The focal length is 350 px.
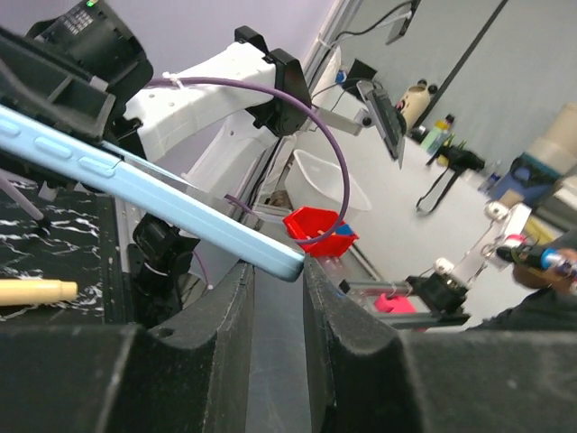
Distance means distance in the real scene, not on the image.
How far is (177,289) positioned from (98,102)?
1.473 ft

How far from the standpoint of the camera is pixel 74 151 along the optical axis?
116 mm

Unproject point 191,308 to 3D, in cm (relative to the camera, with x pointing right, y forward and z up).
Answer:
(-2.3, 8.9, -2.2)

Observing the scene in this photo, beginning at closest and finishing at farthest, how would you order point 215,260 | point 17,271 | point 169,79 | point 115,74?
point 115,74
point 169,79
point 17,271
point 215,260

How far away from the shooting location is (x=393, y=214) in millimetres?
2557

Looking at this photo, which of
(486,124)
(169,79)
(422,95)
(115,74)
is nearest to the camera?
(115,74)

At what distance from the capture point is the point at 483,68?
2.496 meters

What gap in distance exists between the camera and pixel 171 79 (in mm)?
364

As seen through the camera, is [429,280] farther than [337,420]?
Yes

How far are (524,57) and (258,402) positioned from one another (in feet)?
9.102

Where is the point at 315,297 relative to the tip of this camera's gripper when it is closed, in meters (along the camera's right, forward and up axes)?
(0.011, -0.052, -0.003)

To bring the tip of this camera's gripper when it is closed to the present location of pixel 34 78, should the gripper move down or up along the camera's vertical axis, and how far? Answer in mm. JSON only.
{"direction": "up", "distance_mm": 92}

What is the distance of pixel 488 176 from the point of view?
2.248 meters

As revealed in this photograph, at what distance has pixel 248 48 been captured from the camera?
0.413m

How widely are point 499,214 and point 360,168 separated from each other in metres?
1.930

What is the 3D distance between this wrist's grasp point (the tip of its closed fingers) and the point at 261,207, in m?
0.862

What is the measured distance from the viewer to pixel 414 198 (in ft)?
8.050

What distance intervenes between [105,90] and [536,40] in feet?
9.583

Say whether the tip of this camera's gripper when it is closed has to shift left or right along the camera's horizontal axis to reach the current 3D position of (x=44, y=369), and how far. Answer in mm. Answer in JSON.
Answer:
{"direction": "left", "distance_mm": 19}

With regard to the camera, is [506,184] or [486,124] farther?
[486,124]

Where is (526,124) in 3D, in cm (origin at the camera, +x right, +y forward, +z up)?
(157.3, 224.8, 60.9)

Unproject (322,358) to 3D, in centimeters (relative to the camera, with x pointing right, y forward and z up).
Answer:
(0.9, 7.9, -3.1)

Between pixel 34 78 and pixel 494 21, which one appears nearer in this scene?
pixel 34 78

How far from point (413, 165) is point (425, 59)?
1011 millimetres

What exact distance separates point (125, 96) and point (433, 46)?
10.238ft

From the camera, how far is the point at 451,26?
271.6cm

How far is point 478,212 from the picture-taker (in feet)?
7.034
